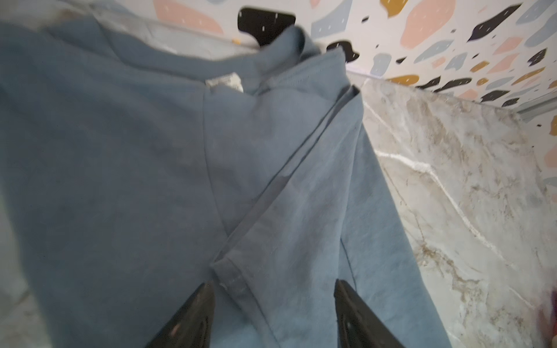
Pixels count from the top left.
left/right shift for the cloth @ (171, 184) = left by 6.6 centimeters
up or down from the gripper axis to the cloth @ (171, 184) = up
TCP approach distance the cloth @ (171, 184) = 5.3 centimeters
